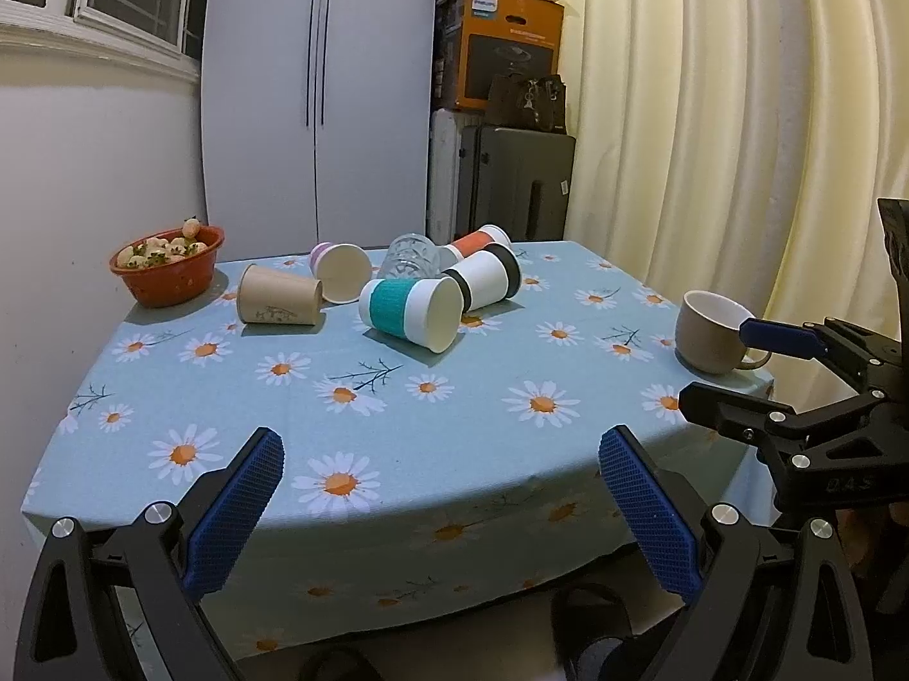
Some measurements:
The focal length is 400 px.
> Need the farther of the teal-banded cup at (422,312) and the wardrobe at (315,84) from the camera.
the wardrobe
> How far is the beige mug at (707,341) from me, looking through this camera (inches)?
about 14.1 in
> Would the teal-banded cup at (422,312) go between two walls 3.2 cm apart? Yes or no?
no
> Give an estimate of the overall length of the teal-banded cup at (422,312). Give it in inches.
about 4.2 in
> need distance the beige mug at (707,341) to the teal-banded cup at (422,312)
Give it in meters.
about 0.305 m
